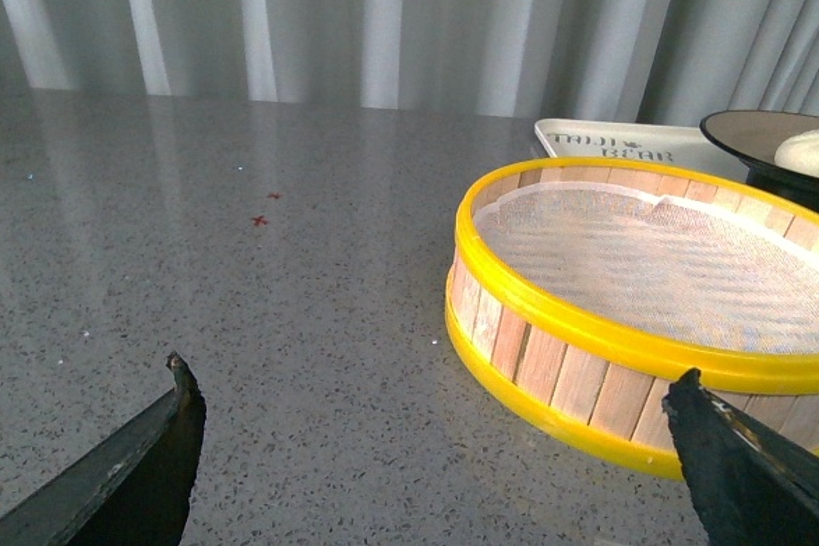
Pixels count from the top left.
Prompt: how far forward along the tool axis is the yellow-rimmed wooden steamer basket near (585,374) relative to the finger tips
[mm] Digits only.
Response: 106

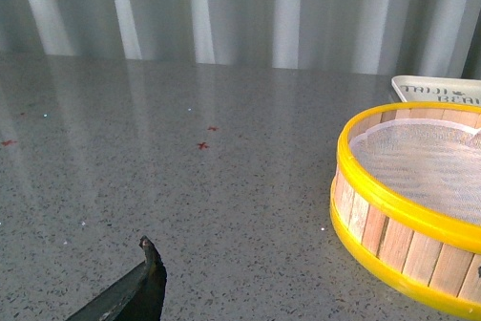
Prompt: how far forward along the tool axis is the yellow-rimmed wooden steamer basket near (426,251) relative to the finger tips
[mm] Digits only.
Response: 105

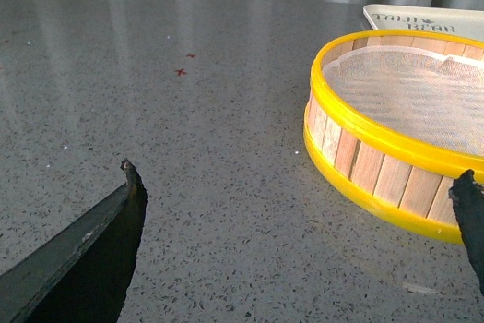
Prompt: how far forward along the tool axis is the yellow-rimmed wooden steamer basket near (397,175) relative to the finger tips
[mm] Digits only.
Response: 105

